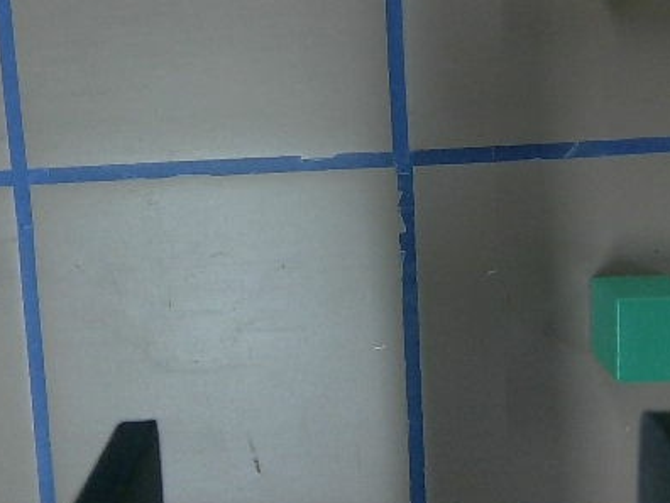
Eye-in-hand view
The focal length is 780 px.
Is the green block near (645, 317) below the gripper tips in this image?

no

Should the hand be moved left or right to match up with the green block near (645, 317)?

right

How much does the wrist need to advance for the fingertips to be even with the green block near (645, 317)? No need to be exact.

11 in

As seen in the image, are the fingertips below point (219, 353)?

yes

